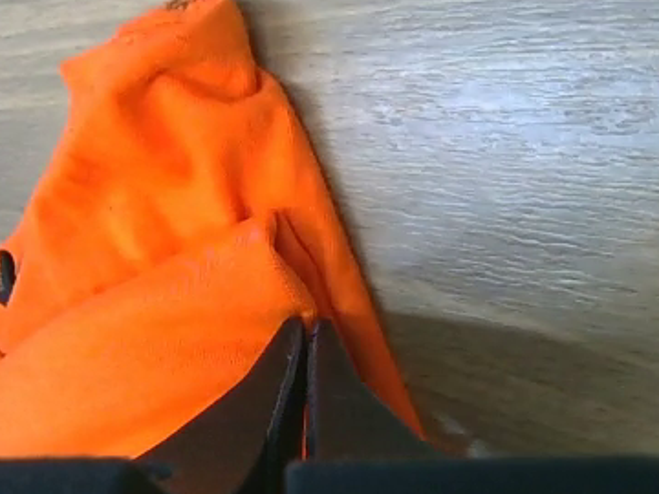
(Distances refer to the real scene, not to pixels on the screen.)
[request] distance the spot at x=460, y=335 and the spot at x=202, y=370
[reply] Approximately 5.8 centimetres.
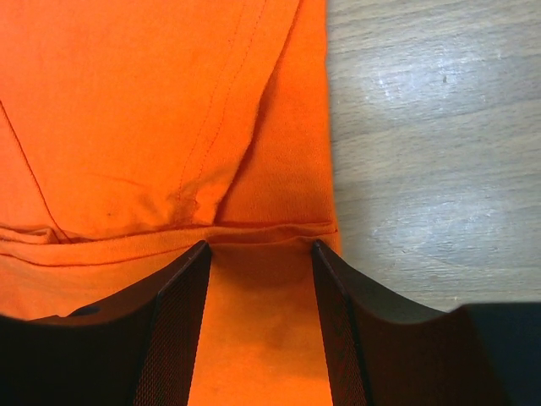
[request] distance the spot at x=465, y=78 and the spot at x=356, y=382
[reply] Approximately 12.1 centimetres.
